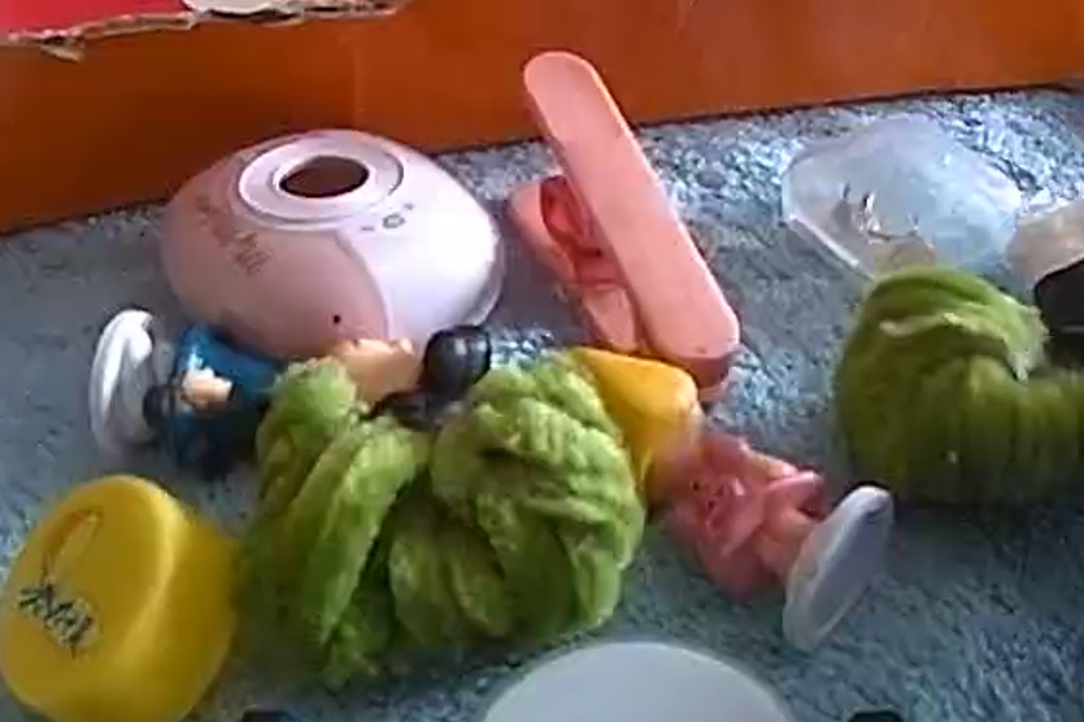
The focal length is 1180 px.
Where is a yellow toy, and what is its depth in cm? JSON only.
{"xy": [112, 619], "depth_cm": 11.7}
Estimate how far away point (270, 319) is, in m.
0.151
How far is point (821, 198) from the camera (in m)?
0.200
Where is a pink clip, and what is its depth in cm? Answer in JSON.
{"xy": [604, 229], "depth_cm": 16.7}
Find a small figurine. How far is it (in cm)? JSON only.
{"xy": [187, 394], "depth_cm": 14.3}
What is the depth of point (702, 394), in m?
0.164
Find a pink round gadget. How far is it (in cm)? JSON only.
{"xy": [295, 246], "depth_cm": 15.5}
